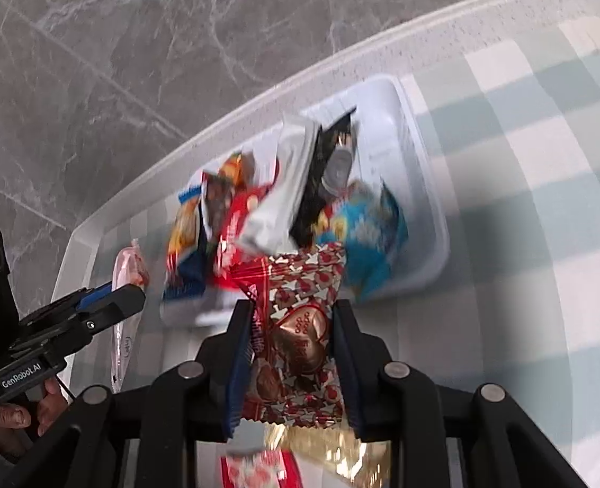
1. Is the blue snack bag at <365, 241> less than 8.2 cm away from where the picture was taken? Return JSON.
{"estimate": false}
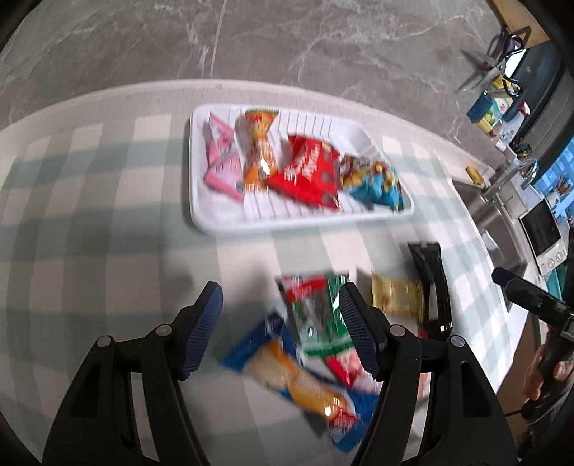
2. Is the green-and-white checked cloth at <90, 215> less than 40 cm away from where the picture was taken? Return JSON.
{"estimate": true}
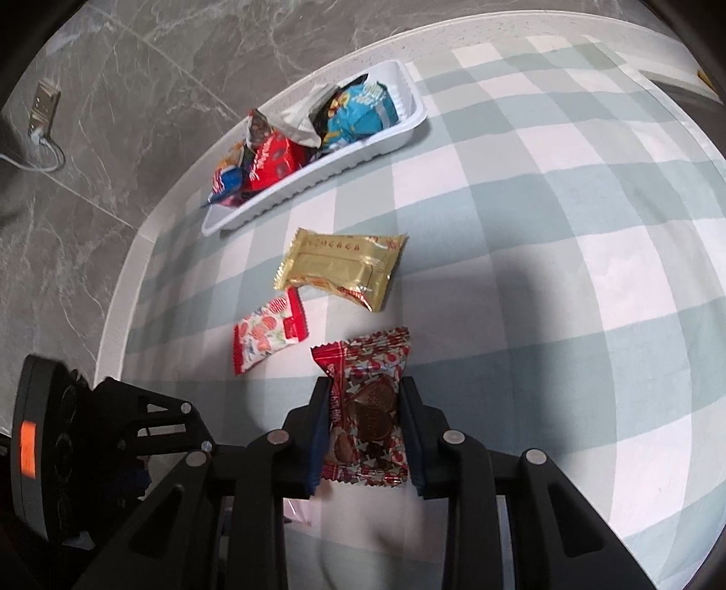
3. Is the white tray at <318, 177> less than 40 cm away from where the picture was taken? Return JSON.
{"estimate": true}
